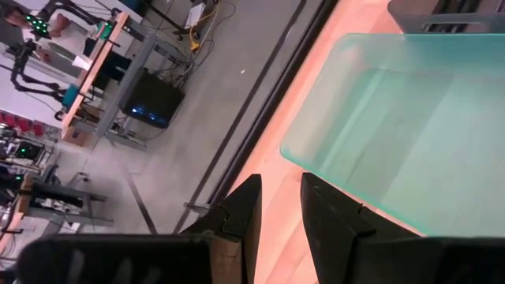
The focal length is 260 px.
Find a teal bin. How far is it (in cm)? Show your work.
Position in the image: (395, 133)
Opposite edges: (392, 35), (392, 215)
Size in pixels = 215 - 35 = 180 px
Actual size: about 20.8 cm
Depth = focal length * actual size / size in pixels = 260 * 20.8 / 180 = 30.0 cm
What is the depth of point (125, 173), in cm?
320.6
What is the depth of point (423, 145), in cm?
28.8
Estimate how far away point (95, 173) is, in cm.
400.0
